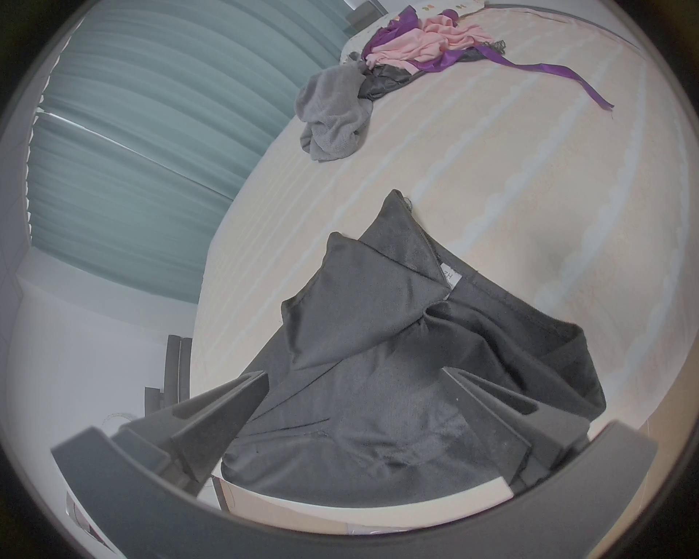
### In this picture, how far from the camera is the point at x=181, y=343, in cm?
161.2 centimeters

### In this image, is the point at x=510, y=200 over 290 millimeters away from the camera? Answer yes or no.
no

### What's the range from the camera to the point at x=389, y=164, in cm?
21.9 centimeters

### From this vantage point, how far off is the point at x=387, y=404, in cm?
12.7 centimeters

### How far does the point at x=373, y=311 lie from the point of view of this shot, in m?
0.168 meters

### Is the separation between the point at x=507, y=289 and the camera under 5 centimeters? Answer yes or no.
no

